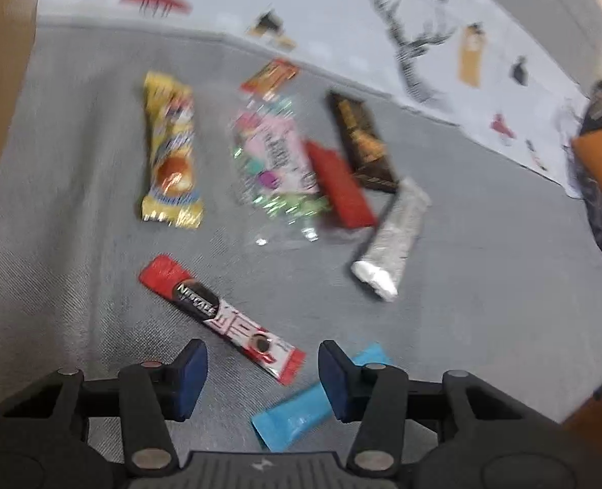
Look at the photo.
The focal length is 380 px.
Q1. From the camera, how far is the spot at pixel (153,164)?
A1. 22.8 centimetres.

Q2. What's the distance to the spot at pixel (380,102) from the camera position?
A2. 43.6 centimetres.

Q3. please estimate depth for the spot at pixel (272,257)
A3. 24.6 centimetres.

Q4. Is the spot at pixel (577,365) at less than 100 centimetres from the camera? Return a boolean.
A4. True

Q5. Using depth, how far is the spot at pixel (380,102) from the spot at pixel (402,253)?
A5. 22.4 centimetres.

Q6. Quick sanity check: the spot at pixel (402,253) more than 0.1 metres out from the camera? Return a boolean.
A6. True

